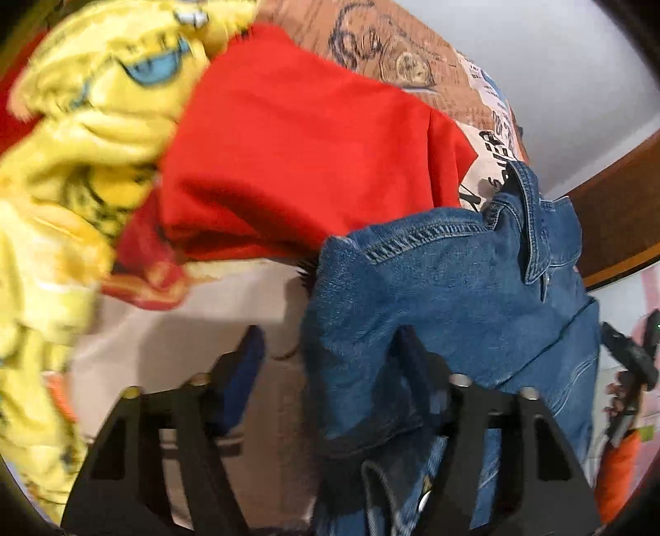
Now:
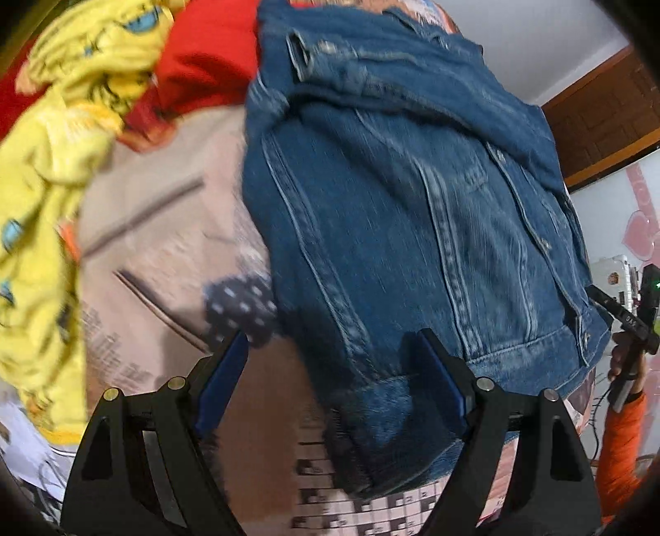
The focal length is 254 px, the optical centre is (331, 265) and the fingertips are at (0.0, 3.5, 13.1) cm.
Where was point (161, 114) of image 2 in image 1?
[169, 242]
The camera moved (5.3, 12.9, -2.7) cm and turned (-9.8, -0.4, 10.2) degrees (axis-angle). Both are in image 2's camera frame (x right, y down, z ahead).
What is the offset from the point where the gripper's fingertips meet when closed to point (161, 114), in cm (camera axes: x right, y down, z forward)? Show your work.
In image 1: (169, 242)
Lens distortion: too large to triangulate
Depth ≈ 17.6 cm
Right of the camera ≈ -16.9 cm
Down from the camera ≈ -15.0 cm
Offset = (right, down, depth) - fingertips = (-16.9, -15.0, 17.6) - (0.0, 3.5, 13.1) = (-16.9, -18.5, 4.5) cm
Would the fingertips close on that exact spot? no
